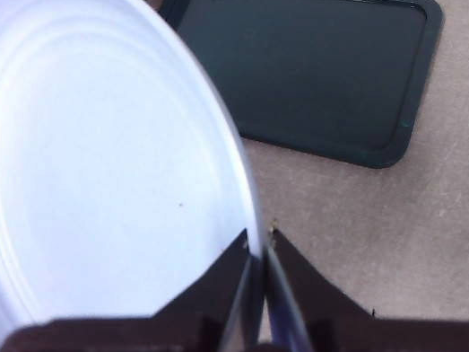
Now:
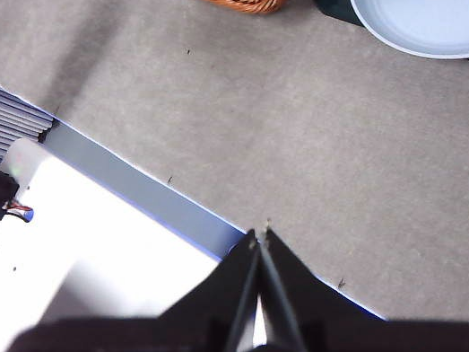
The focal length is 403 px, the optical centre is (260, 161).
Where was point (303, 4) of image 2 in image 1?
hidden
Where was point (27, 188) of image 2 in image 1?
out of view
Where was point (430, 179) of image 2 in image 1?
hidden
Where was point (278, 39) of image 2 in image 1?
hidden
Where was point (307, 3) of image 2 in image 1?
hidden
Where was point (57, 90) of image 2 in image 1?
out of view
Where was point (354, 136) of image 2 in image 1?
hidden
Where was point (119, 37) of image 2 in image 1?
out of view
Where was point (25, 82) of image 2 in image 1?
out of view
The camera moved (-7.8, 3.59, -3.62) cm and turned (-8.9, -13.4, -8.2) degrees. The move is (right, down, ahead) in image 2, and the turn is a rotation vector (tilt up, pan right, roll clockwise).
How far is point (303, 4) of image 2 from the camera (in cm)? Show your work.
Same point in image 1: hidden, so can't triangulate
Depth ≈ 44.5 cm
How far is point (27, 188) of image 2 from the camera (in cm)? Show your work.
Same point in image 1: out of view, so can't triangulate
Depth ≈ 55.9 cm
